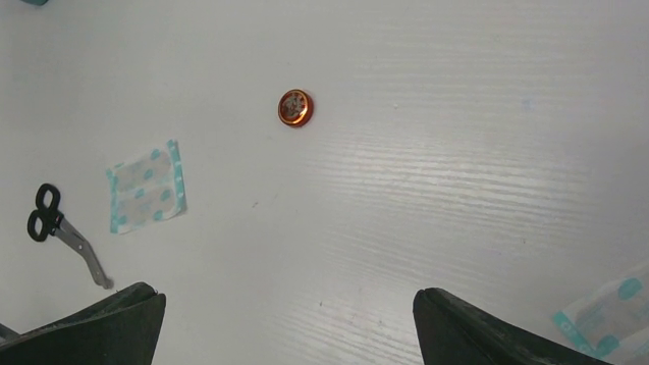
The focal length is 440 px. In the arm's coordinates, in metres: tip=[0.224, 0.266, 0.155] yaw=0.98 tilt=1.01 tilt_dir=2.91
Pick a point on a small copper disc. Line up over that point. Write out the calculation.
Small copper disc: pixel (295, 102)
Spot straight below the gripper: (404, 279)
Offset right in the picture ≈ -0.074 m
Offset up in the picture ≈ 0.123 m
Picture right, in the arm's axes = (cos(yaw), sin(yaw)) = (cos(0.98), sin(0.98)) = (0.557, 0.830)
Picture up, in the arm's axes = (-sin(yaw), cos(yaw)) = (-0.830, 0.557)
Move = offset right * picture right + offset up * picture up = -0.074 * (0.557, 0.830) + 0.123 * (-0.830, 0.557) = (-0.143, 0.007) m
New position = tip + move = (0.224, 0.266) + (-0.143, 0.007) = (0.081, 0.273) m
Length of the move = sqrt((-0.143)^2 + 0.007^2) = 0.143 m
Lined up before moving (within 0.02 m)? 0.143 >= 0.02, so no
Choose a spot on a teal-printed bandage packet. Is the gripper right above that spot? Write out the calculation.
Teal-printed bandage packet: pixel (146, 178)
Spot straight below the gripper: (404, 279)
Offset right in the picture ≈ -0.229 m
Offset up in the picture ≈ 0.083 m
Picture right, in the arm's axes = (cos(yaw), sin(yaw)) = (cos(0.98), sin(0.98)) = (0.557, 0.830)
Picture up, in the arm's axes = (-sin(yaw), cos(yaw)) = (-0.830, 0.557)
Move = offset right * picture right + offset up * picture up = -0.229 * (0.557, 0.830) + 0.083 * (-0.830, 0.557) = (-0.196, -0.144) m
New position = tip + move = (0.224, 0.266) + (-0.196, -0.144) = (0.028, 0.122) m
Length of the move = sqrt((-0.196)^2 + (-0.144)^2) = 0.243 m
Lined up (within 0.02 m)? 0.243 >= 0.02, so no
